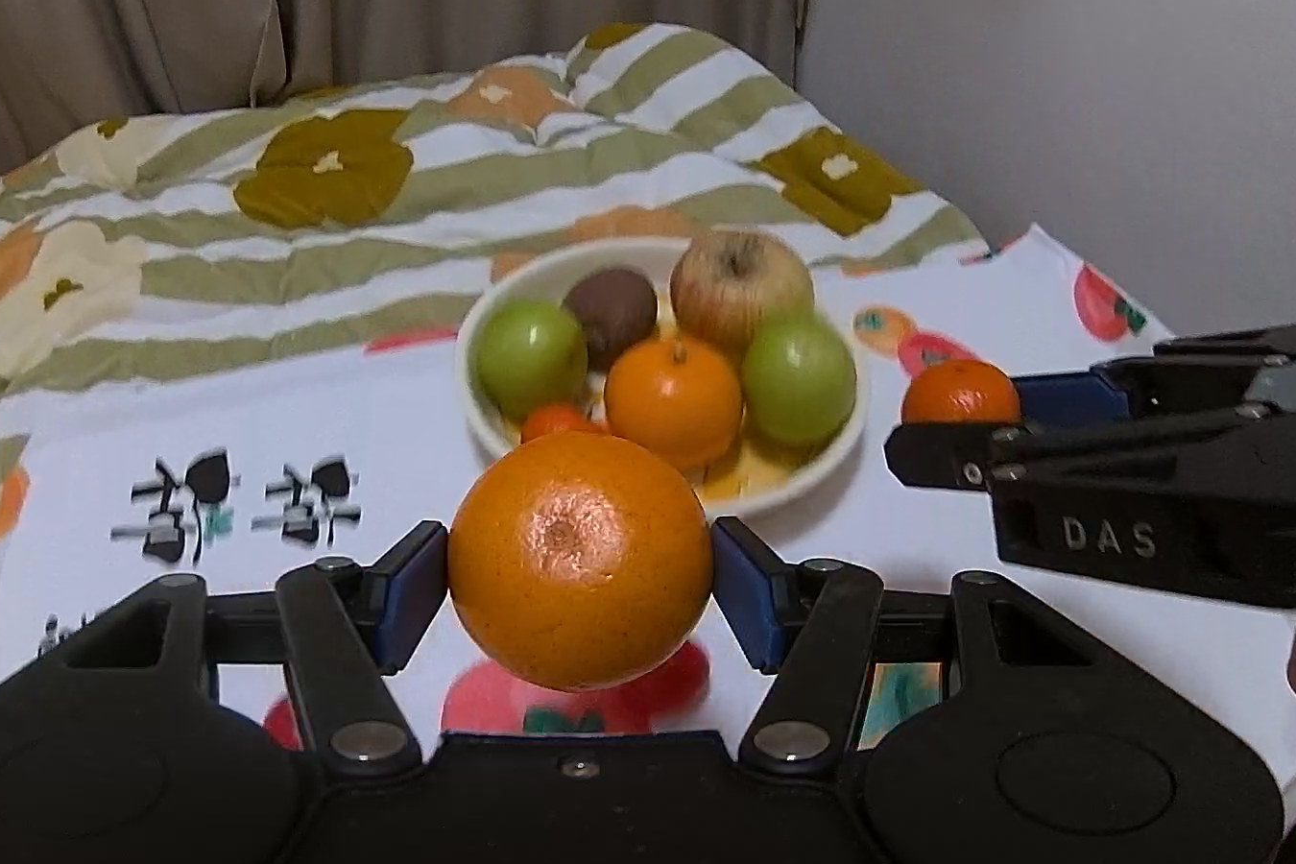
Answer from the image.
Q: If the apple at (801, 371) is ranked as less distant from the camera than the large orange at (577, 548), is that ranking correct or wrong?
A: wrong
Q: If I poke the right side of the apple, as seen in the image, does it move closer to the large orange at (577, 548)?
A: yes
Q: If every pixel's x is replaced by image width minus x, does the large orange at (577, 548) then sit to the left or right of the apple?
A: right
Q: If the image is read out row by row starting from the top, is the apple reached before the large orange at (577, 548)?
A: yes
